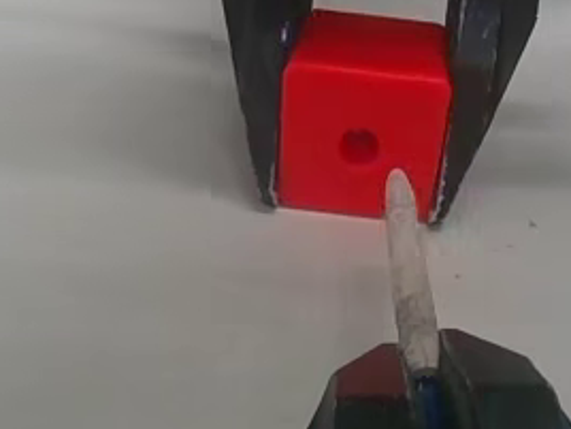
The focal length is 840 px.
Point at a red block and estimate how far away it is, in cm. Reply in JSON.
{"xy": [363, 82], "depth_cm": 14.5}
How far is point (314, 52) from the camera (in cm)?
14.9
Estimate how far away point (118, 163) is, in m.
0.171
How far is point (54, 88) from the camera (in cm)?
19.3
